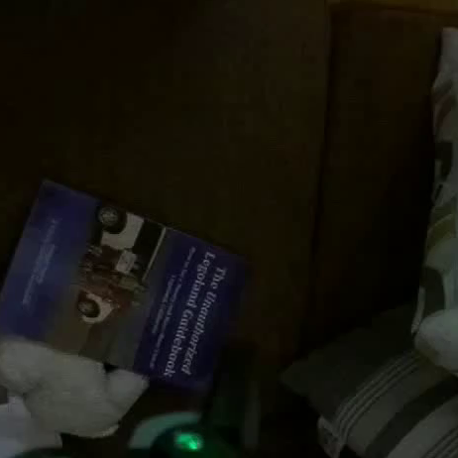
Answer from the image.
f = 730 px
1. From the middle of the image, which direction, left or right, should a sideways sweep go so that it meets the striped cushion at pixel 457,457 on its way to the border?
Right
2. If the robot must push one through a tight opening, which is the safer choice, the teddy bear or the blue booklet?
The teddy bear
3. When resizing the outline of the teddy bear to match the blue booklet, would a scale factor below 1 be an error?
Yes
4. If detections are sorted by top-left-origin y in descending order, which comes first, the teddy bear or the blue booklet?
The teddy bear
5. Scanning sideways across the image, starting from which edge, left or right, would the striped cushion at pixel 457,457 turn up later?
Left
6. If you covered the left half of this photo with your hand, would most of the blue booklet still be visible?
No
